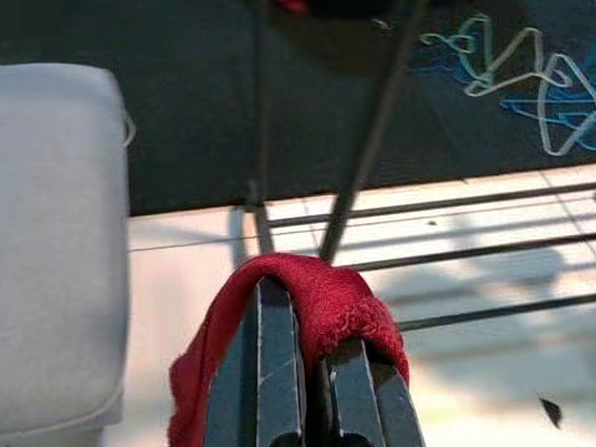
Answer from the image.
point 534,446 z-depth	0.869 m
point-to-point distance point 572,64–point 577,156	0.345 m
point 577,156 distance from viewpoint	1.271 m
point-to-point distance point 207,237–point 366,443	0.986 m
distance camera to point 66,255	0.559 m
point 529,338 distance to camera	0.986 m
